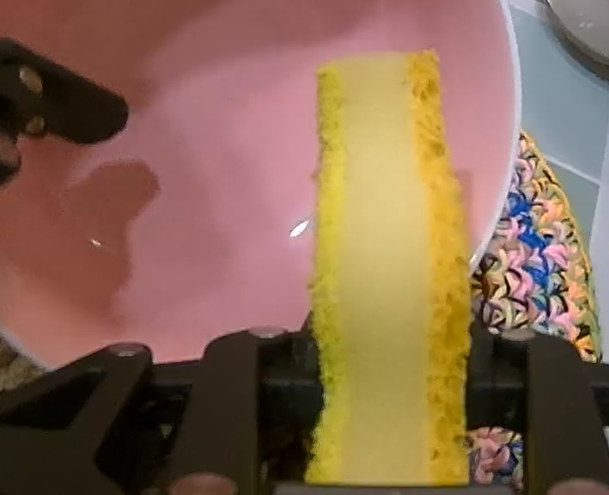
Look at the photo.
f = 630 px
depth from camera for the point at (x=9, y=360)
Close to 0.184m.
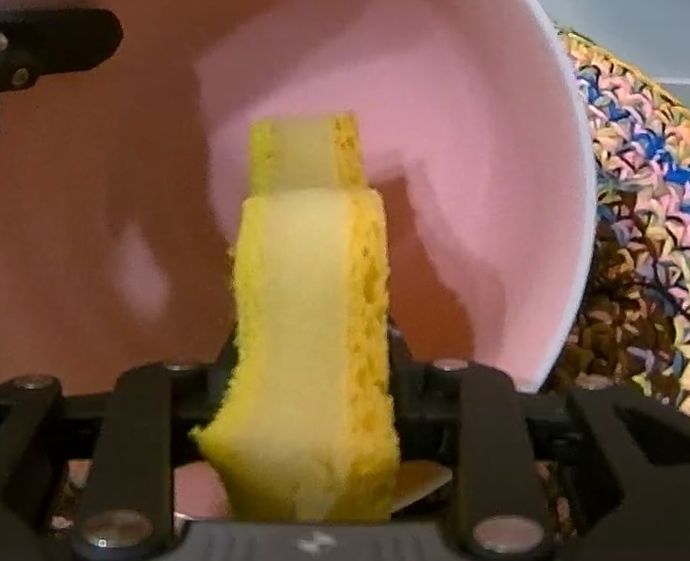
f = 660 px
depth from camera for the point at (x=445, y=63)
Close to 0.147m.
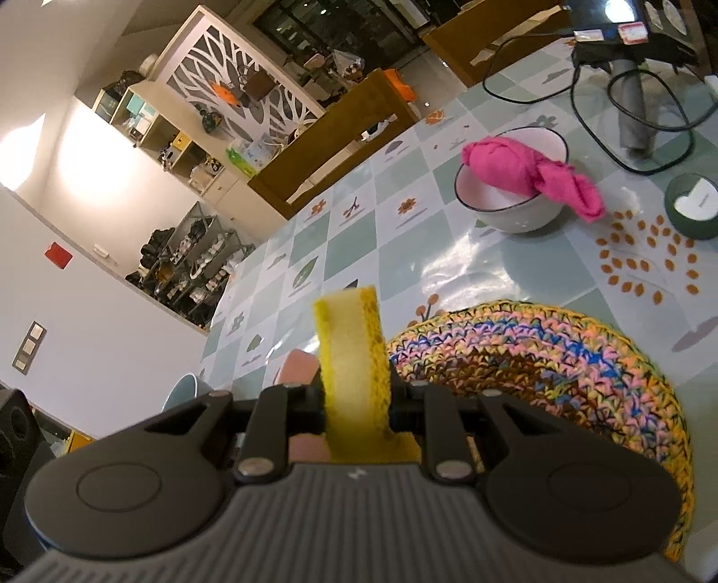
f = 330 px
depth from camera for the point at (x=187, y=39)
Close to 1.773m.
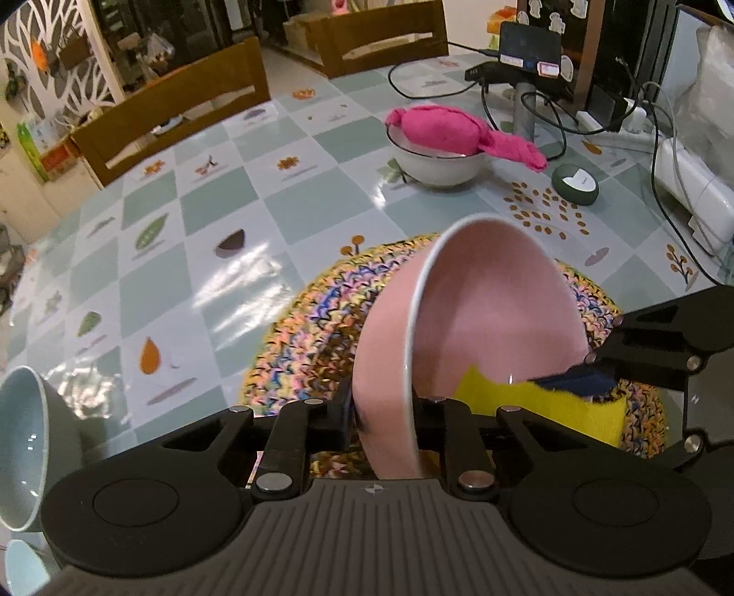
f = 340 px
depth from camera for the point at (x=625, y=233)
Close to 0.310m.
